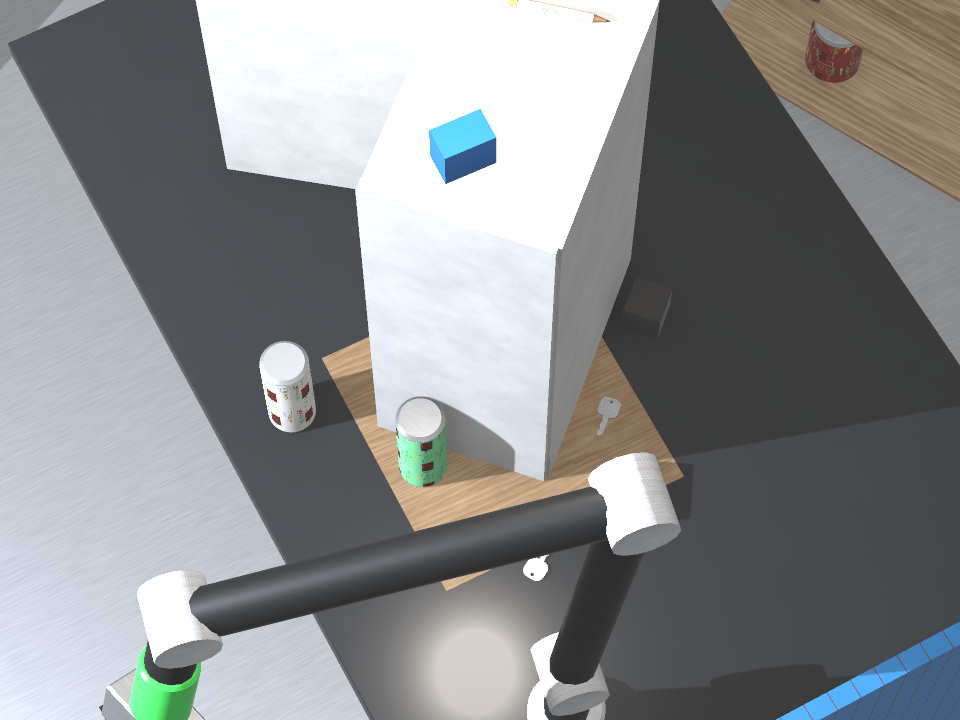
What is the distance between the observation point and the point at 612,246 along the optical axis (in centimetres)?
272.7

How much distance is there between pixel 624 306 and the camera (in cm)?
287.4

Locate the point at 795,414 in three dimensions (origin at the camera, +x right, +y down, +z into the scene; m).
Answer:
(0.352, 0.061, 2.866)

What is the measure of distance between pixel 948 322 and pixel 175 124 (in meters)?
1.420

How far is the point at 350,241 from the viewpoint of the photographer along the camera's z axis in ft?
9.708

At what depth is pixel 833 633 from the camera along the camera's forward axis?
9.046ft

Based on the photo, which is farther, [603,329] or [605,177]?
[603,329]

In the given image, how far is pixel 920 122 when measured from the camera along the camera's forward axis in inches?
160.16

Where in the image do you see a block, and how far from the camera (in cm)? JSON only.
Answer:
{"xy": [462, 146], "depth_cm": 233.3}

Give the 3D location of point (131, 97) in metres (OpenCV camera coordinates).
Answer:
(-0.413, -0.311, 3.041)

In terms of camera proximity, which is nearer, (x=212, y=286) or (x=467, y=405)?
(x=467, y=405)

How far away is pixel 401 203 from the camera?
7.748ft

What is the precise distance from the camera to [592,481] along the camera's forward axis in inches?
86.71

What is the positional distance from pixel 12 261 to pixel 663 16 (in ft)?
4.336

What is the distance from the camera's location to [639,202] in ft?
9.777

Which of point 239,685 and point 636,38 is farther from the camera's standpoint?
point 239,685

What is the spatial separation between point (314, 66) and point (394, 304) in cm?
33.5

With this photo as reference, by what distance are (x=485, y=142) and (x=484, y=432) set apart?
51.3 centimetres
